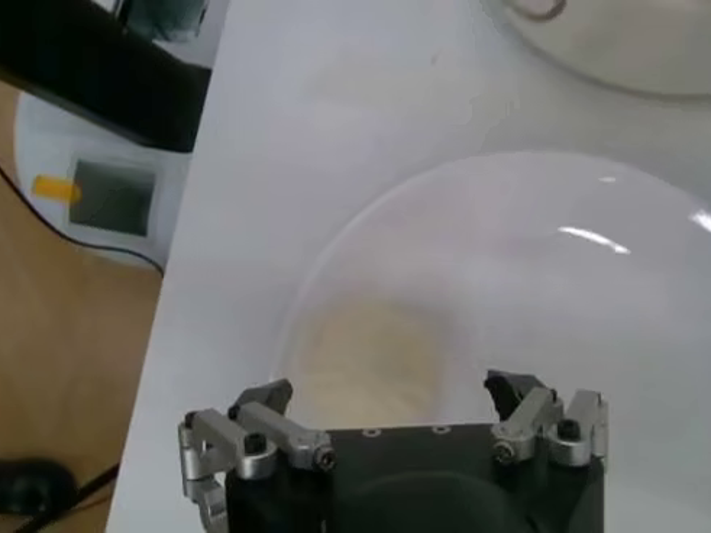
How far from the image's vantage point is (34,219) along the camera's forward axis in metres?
1.15

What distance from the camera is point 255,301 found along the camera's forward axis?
0.32 m

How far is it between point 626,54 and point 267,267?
10.24 inches

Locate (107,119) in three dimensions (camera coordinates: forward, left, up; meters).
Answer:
(0.782, 0.402, 0.238)

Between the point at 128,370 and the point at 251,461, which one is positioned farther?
the point at 128,370

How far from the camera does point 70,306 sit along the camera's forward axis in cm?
110.7

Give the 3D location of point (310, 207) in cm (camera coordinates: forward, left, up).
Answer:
(32.3, 3.0, 3.9)

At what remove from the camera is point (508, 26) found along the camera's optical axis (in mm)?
331

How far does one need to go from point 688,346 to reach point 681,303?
0.087 ft

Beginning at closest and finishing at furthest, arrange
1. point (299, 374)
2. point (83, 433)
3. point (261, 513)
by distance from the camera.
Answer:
1. point (261, 513)
2. point (299, 374)
3. point (83, 433)

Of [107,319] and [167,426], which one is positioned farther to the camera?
[107,319]

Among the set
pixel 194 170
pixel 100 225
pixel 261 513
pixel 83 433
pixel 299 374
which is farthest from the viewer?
pixel 83 433

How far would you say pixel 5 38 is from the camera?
2.013ft

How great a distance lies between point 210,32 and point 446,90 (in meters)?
0.75

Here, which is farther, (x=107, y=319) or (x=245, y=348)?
(x=107, y=319)

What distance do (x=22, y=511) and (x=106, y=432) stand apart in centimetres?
22.1

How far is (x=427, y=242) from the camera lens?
30.1 cm

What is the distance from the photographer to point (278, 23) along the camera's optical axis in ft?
1.13

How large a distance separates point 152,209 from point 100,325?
15.84 inches

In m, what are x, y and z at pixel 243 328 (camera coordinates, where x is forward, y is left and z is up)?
(0.314, 0.073, -0.040)

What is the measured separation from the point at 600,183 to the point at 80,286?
1.14m

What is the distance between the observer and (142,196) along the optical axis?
0.86m

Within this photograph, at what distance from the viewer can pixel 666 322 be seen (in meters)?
0.29
